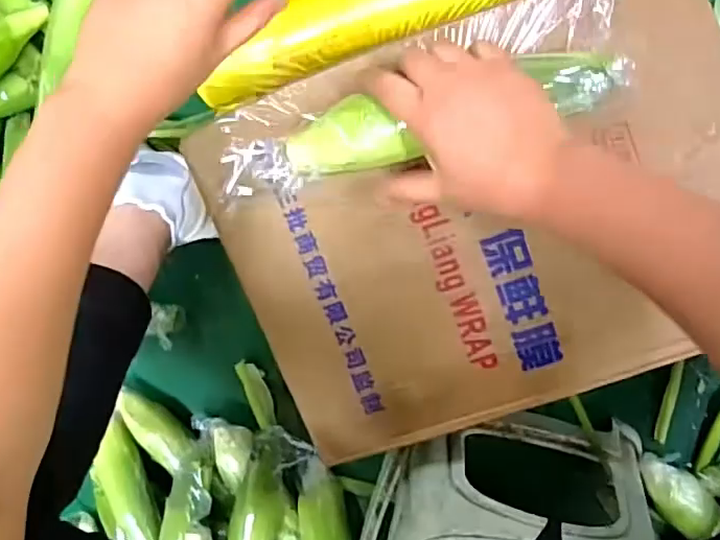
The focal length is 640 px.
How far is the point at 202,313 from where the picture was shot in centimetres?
73.1

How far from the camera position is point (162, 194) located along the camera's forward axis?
60.8cm

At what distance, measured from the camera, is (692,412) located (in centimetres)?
66.1

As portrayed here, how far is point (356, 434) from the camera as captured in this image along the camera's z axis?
52.0cm

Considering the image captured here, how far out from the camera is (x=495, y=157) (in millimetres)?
367

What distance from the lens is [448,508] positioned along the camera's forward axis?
0.489 meters

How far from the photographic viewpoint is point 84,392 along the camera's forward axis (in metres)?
0.478

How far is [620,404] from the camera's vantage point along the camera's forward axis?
66.4 centimetres
